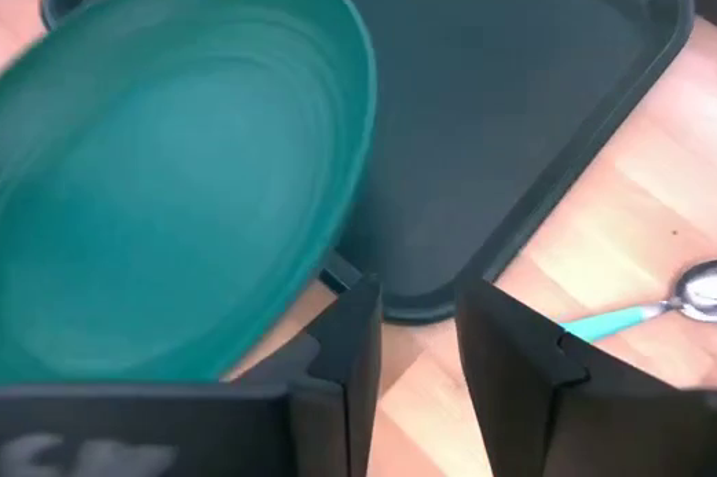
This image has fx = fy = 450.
- lateral gap from the fingertips to the spoon near 703,297 (cm; count right as positive): 20.2
- the spoon near 703,297 forward separation from the fingertips along the tool axis (cm): 15.5
